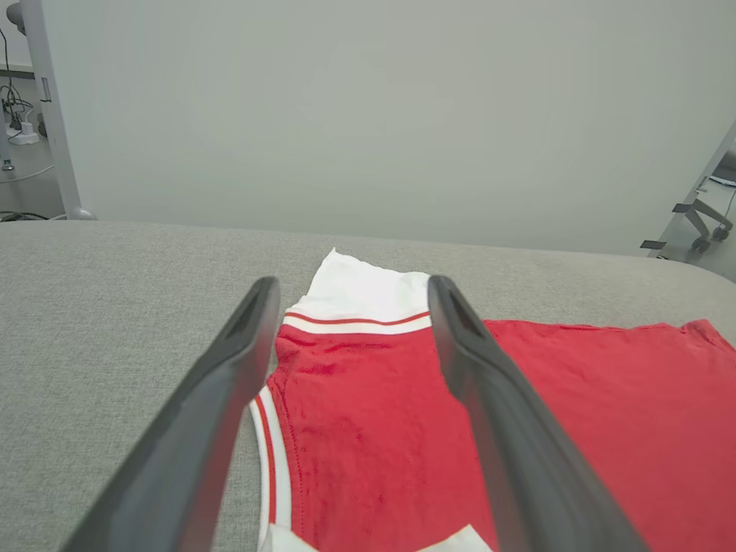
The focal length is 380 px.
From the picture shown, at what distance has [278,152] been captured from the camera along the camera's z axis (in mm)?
618

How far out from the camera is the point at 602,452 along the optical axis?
0.257 m

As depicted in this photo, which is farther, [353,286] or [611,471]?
[353,286]

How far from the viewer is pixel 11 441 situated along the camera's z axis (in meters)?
0.183

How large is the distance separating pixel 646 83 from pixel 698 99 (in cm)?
12.0

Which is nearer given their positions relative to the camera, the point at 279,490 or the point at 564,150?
the point at 279,490

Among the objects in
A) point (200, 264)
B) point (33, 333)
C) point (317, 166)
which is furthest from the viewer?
point (317, 166)

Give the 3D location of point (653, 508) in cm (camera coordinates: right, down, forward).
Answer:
(17.1, 14.0, 23.3)

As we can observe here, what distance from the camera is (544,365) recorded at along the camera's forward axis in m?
0.314

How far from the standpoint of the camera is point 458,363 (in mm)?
82

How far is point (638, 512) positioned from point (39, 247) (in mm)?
512

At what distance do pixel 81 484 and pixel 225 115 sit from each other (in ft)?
1.770

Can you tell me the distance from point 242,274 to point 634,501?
32.7 cm

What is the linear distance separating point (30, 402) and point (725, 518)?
16.98 inches

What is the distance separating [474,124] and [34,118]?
1.991 metres

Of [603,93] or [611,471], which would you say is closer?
[611,471]

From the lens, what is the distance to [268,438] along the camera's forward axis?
213mm

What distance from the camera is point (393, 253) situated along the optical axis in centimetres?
43.9

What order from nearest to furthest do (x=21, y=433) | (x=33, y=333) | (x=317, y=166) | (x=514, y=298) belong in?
(x=21, y=433) < (x=33, y=333) < (x=514, y=298) < (x=317, y=166)

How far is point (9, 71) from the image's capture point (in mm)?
1817

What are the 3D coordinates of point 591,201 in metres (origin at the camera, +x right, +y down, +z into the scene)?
(0.447, -0.151, 0.779)

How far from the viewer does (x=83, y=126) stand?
1.772 feet

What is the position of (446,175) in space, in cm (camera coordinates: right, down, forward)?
(14.2, -18.5, 69.3)
